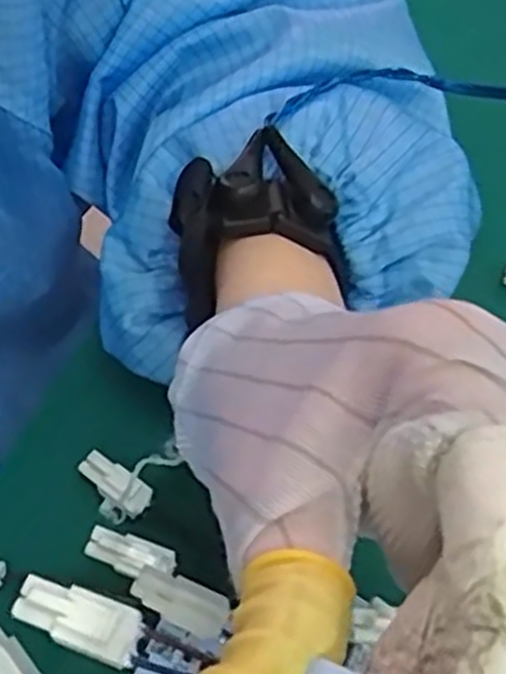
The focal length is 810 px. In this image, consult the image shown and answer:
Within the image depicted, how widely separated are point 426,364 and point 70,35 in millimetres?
216

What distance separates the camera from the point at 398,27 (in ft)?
1.117

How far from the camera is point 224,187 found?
0.242 metres

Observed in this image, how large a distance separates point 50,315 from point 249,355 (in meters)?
0.204

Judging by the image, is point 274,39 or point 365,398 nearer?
point 365,398

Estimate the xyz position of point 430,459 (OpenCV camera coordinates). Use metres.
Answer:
(0.027, 0.018, 0.131)

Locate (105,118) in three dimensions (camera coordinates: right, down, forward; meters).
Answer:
(-0.059, -0.087, 0.314)

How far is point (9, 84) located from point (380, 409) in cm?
18.0

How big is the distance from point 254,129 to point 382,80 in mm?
52

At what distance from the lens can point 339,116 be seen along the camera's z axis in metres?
0.273

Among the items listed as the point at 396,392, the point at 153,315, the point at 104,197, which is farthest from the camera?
the point at 104,197

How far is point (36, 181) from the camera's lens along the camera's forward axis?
301 millimetres

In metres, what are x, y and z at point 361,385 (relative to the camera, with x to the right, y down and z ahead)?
(0.020, 0.008, 0.151)

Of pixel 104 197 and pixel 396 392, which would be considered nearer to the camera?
pixel 396 392

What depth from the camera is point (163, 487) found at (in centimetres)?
27.3

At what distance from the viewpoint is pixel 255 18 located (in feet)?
0.983

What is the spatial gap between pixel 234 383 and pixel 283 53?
0.520 ft

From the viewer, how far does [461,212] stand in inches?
10.78

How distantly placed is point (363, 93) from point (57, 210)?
5.19 inches

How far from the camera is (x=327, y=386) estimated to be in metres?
0.154

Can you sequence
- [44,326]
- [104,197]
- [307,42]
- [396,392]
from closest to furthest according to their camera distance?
[396,392]
[307,42]
[104,197]
[44,326]

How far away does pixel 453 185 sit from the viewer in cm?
27.9

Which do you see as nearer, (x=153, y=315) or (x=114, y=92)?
(x=153, y=315)
